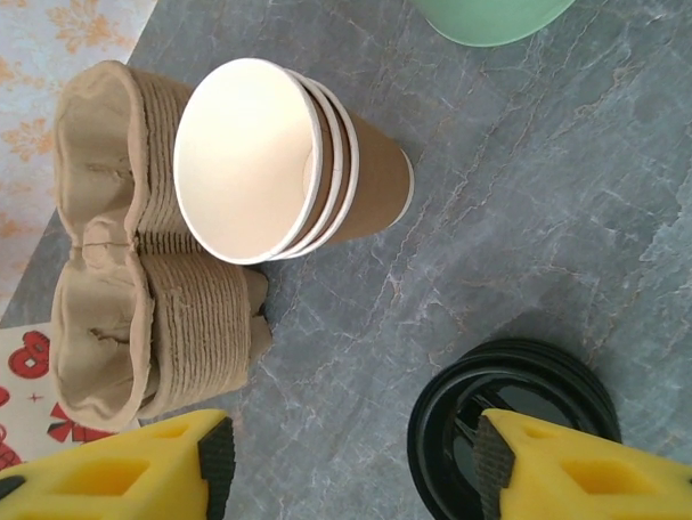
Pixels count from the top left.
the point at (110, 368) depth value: 30 centimeters
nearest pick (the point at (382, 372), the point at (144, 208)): the point at (144, 208)
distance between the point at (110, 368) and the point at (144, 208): 12 centimeters
